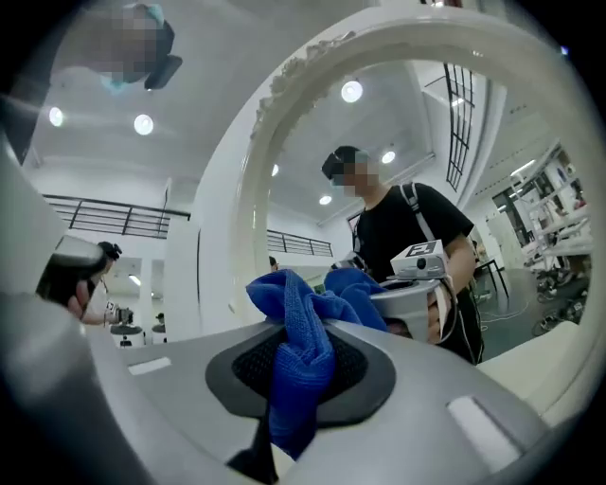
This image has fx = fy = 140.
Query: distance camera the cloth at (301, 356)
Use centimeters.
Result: 7.0cm.
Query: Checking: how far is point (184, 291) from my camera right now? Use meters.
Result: 0.810m.
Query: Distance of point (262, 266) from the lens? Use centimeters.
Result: 26.6cm.
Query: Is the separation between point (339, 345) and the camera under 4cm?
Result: No.
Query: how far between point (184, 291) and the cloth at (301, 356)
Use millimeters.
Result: 1138mm.
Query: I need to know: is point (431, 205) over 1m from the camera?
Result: No.
